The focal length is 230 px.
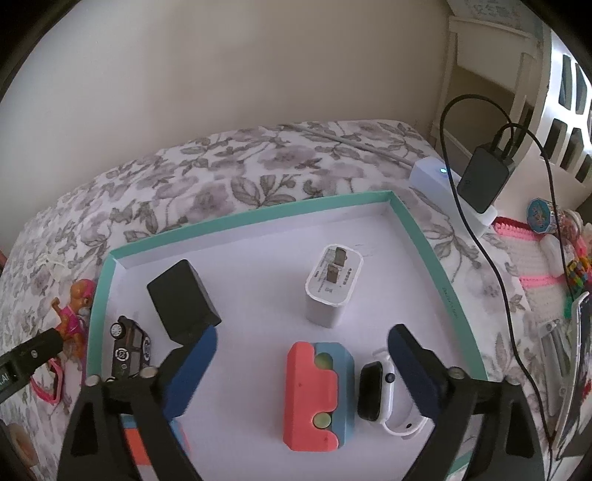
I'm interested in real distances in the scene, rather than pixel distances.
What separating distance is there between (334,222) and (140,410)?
19.7cm

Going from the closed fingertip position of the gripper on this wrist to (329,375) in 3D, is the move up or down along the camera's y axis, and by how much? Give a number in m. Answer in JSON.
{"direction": "down", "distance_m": 0.030}

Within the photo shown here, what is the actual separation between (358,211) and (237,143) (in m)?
0.233

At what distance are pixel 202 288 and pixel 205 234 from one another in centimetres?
5.7

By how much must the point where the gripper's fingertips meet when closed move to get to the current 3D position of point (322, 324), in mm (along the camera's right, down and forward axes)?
(14, 7, 23)

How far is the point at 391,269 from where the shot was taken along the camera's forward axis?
178 mm

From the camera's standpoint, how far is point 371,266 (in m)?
0.181

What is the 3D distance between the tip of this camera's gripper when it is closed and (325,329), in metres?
0.033

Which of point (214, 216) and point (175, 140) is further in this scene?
point (175, 140)

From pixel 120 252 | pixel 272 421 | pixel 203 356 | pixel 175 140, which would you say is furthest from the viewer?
pixel 175 140

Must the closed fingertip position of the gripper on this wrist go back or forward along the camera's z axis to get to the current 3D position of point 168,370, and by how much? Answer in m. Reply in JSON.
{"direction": "back", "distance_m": 0.065}

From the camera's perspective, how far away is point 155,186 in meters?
0.272

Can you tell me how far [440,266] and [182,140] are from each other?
487 millimetres

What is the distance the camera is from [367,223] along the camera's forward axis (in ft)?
0.671

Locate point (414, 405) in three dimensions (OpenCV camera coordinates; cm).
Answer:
(7.7, 9.8, 11.7)

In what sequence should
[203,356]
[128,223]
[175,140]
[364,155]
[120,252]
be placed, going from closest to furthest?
[203,356], [120,252], [128,223], [364,155], [175,140]

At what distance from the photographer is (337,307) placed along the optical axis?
124mm

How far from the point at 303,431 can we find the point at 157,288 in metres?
0.139

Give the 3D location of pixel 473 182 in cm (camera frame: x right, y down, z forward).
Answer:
(17.2, -7.7, 16.8)

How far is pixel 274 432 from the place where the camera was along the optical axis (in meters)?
0.115

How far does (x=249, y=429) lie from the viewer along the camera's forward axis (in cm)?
11.7

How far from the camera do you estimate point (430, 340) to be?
142 mm

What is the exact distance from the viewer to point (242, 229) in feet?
0.638

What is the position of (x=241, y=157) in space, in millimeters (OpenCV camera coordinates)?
(-83, -145, 288)

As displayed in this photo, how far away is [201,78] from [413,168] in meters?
0.388

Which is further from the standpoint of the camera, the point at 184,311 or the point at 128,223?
the point at 128,223

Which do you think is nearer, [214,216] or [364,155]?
[214,216]
